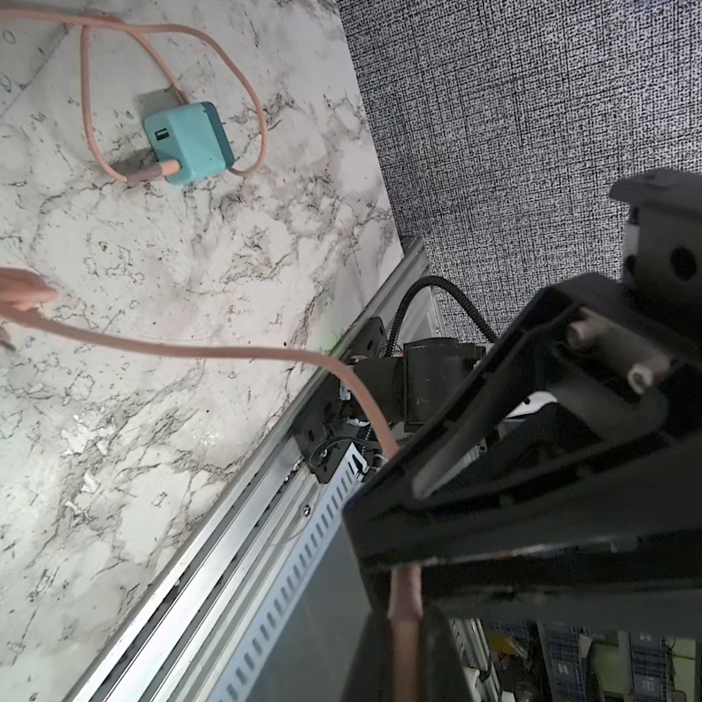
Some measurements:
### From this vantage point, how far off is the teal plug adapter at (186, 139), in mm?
309 millimetres

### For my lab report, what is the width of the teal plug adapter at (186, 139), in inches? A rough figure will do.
2 inches

